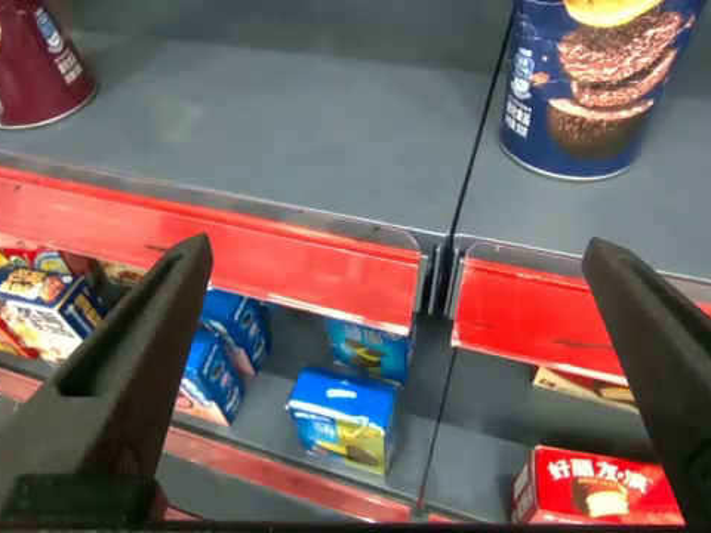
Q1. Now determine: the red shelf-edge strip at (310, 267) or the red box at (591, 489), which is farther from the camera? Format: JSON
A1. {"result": "red box"}

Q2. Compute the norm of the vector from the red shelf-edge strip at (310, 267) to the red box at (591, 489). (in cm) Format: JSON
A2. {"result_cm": 35.9}

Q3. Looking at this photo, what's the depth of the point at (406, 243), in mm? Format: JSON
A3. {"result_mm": 214}

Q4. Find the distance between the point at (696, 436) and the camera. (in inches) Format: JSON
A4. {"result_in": 3.2}

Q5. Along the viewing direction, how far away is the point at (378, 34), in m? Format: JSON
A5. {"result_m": 0.339}

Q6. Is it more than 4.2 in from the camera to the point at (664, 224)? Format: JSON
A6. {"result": true}

